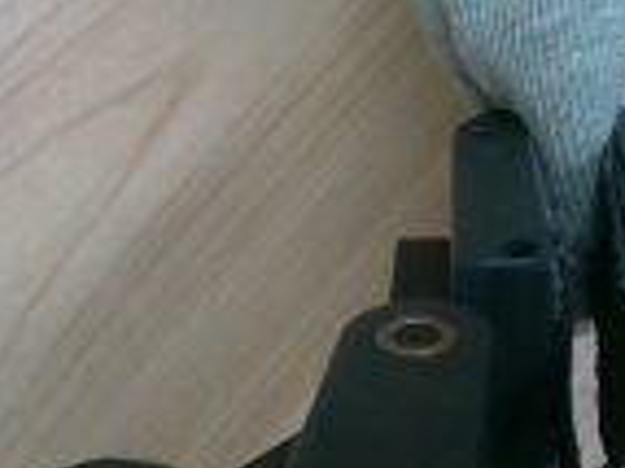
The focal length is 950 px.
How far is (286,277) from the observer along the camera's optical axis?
137 mm

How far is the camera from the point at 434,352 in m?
0.07

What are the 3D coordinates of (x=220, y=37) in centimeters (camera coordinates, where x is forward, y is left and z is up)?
(13.7, 1.2, 2.8)

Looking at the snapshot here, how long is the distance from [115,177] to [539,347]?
0.231 feet

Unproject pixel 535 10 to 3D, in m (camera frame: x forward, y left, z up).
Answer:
(0.105, -0.025, 0.025)

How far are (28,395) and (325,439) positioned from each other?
7.6 cm

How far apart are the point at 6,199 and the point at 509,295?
7.5cm

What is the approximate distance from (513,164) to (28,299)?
0.07 m

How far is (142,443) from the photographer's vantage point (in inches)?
5.27

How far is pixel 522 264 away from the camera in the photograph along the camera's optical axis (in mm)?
82

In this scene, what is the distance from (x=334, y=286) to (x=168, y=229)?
2.4 cm

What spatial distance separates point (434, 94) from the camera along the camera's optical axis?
0.463 feet

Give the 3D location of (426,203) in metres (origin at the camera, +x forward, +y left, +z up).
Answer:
(0.140, -0.017, 0.005)

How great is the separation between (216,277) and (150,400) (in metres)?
0.02

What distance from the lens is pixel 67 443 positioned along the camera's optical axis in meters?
0.13

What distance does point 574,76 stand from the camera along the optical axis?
0.340 ft

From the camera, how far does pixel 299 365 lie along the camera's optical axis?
0.450 ft

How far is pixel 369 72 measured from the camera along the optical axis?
0.459 feet
